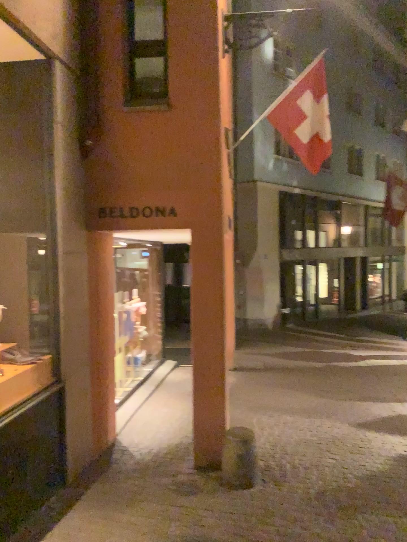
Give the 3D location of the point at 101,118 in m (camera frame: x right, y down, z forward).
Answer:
(-0.88, -1.29, 3.96)

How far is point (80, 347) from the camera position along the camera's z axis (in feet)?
12.4

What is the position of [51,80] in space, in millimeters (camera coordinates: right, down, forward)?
(-1164, -1418, 3471)

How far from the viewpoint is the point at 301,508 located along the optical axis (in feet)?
11.0

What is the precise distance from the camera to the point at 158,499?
11.1ft

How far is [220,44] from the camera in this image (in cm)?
386

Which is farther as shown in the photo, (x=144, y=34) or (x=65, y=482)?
(x=144, y=34)

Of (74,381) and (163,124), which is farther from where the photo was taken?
(163,124)

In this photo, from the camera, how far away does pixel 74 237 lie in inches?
145

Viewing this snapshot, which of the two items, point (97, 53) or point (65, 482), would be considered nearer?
point (65, 482)

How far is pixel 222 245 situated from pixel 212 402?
1.39 m

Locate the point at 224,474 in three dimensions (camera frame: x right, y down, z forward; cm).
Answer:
(18, 173, 373)

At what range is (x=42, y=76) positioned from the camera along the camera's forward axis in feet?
11.6

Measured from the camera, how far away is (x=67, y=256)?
3.59m

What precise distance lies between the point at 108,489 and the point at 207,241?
7.08 feet

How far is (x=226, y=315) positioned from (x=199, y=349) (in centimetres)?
44

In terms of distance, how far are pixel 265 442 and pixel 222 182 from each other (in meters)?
2.69

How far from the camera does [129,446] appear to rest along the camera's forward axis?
14.4 feet

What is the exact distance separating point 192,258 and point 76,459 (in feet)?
6.33

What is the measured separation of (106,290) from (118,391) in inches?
54.9

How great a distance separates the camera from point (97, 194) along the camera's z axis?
4.02m
